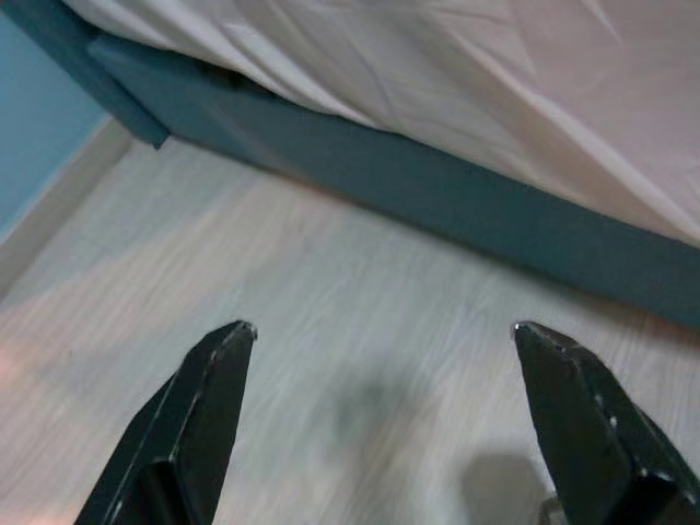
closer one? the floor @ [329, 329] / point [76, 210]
The floor @ [329, 329].
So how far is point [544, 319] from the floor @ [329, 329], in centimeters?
Roughly 26.0 centimeters.
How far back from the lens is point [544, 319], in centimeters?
Roughly 51.5 centimeters.
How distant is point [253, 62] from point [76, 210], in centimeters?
Roughly 59.0 centimeters.
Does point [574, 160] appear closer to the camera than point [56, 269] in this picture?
Yep.
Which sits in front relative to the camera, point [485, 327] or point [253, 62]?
Point [253, 62].
